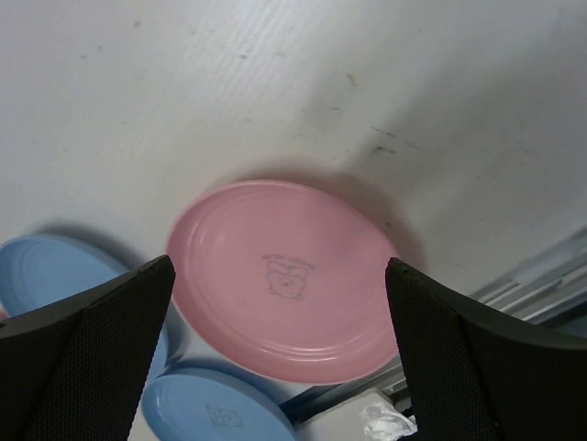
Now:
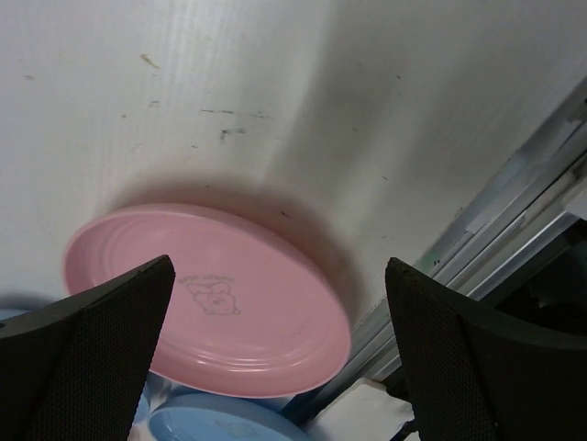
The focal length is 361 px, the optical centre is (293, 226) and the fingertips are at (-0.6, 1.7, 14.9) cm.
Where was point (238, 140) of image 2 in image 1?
[386, 157]
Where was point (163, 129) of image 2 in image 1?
[329, 130]
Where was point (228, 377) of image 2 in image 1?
[257, 356]
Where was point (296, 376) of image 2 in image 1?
[321, 370]
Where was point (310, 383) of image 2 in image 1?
[331, 379]
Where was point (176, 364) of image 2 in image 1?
[215, 332]
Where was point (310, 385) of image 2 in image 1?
[331, 380]
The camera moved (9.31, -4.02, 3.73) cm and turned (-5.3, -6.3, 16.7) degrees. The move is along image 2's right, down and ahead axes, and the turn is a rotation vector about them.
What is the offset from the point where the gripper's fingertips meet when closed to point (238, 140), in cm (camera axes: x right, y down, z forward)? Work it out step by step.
Same point in image 1: (386, 157)
Lens distortion: small
Corrected for the turn = (386, 157) rotated by (5.3, 6.3, -16.7) degrees = (402, 88)
Shift in x = 402 - 238 = 164 px
Pixels from centre = 402 - 293 = 109 px
Depth = (focal length * move right - pixels from centre * move ahead) / shift = (361 * 9.31 - 109 * 3.73) / 164 = (3360.91 - 406.57) / 164 = 2954.34 / 164 = 18.0 cm
Right of the camera = (x - centre x) * depth / focal length = (238 - 293) * 18.0 / 361 = -2.7 cm
Down from the camera = (y - centre y) * depth / focal length = (140 - 226) * 18.0 / 361 = -4.3 cm
From the fingertips = (right, down, depth) - fingertips = (-2.7, -4.3, 18.0) - (-0.6, 1.7, 14.9) = (-2.1, -6.0, 3.1) cm
Between the fingers? no
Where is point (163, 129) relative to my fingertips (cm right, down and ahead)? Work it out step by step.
Same point in image 1: (329, 130)
Lens distortion: small
Corrected for the turn = (329, 130) rotated by (5.3, 6.3, -16.7) degrees = (335, 80)
Shift in x = 335 - 163 = 172 px
Pixels from centre = 335 - 293 = 42 px
Depth = (focal length * move right - pixels from centre * move ahead) / shift = (361 * 9.31 - 42 * 3.73) / 172 = (3360.91 - 156.66) / 172 = 3204.25 / 172 = 18.6 cm
Right of the camera = (x - centre x) * depth / focal length = (163 - 293) * 18.6 / 361 = -6.7 cm
Down from the camera = (y - centre y) * depth / focal length = (129 - 226) * 18.6 / 361 = -5.0 cm
From the fingertips = (right, down, depth) - fingertips = (-6.7, -5.0, 18.6) - (-0.6, 1.7, 14.9) = (-6.1, -6.7, 3.7) cm
Between the fingers? no
